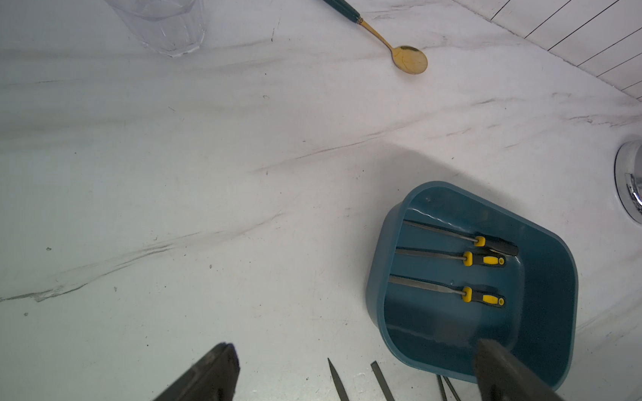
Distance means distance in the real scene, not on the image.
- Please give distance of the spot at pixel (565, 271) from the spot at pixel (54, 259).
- Approximately 19.8 inches.
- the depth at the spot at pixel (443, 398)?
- Depth: 11.0 inches.
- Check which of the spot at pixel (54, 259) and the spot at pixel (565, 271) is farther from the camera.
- The spot at pixel (565, 271) sits farther back.
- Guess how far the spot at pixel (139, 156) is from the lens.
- Depth: 9.9 inches.
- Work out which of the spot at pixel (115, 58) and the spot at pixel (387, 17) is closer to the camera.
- The spot at pixel (115, 58), it seems.
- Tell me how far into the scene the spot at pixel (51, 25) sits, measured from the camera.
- Its depth is about 10.0 inches.
